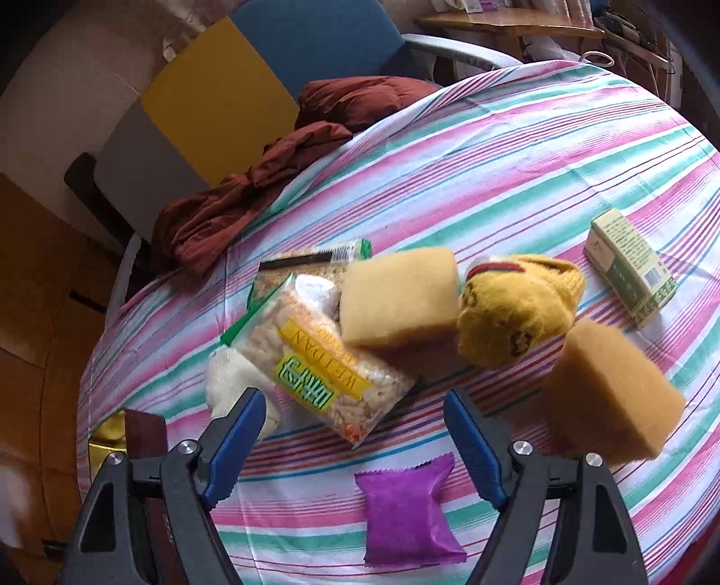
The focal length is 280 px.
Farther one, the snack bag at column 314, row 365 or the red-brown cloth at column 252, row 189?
red-brown cloth

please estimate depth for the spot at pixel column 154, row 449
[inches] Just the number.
8.8

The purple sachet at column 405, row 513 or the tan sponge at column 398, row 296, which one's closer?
purple sachet

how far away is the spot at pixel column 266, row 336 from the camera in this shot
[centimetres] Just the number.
15.4

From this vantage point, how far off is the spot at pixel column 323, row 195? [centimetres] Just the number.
27.2

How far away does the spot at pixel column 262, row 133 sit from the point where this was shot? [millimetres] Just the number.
652

